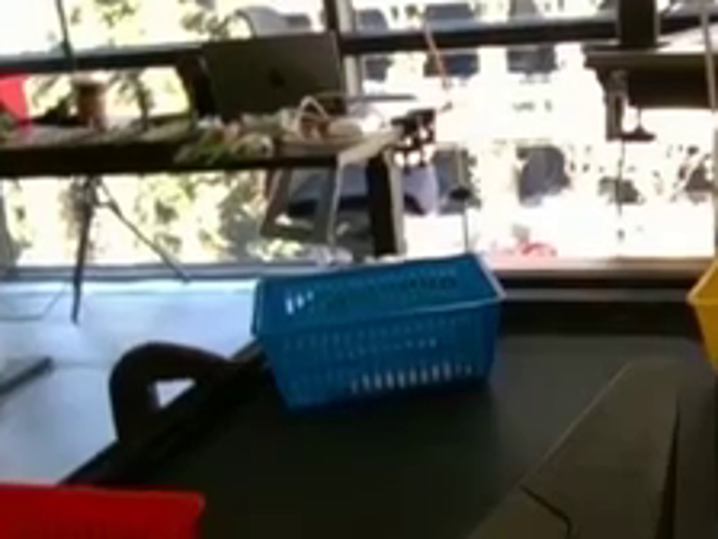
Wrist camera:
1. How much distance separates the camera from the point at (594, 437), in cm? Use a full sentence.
Relative to the camera, the point at (594, 437) sits at a depth of 8.2 centimeters.
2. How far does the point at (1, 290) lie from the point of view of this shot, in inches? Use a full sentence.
In this image, the depth of the point at (1, 290) is roughly 155.8 inches.
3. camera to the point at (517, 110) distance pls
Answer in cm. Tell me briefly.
The point at (517, 110) sits 323.7 centimeters from the camera.
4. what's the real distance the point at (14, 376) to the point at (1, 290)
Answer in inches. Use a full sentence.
The actual distance between the point at (14, 376) and the point at (1, 290) is close to 31.6 inches.
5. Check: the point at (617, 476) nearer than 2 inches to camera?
nope
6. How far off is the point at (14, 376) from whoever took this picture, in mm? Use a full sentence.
In camera coordinates, the point at (14, 376) has a depth of 3235 millimeters.
